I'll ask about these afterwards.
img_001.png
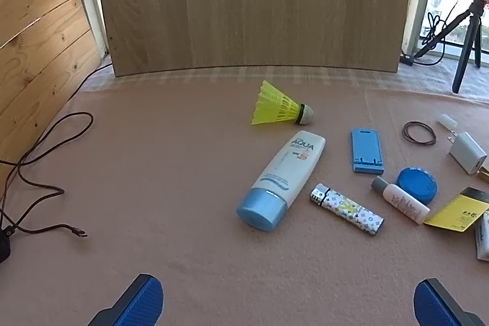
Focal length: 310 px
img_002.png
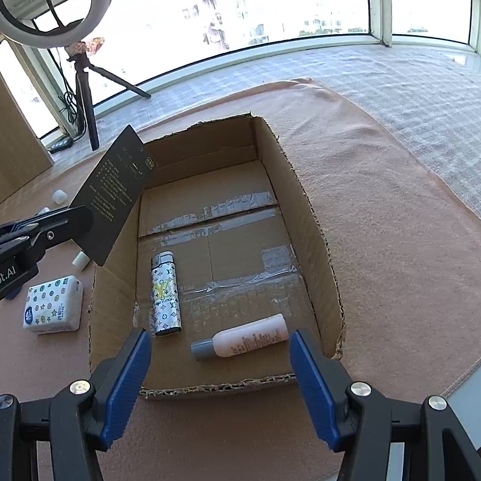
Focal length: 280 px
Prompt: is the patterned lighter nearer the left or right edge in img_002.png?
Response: Left

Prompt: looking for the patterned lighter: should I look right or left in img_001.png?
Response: Right

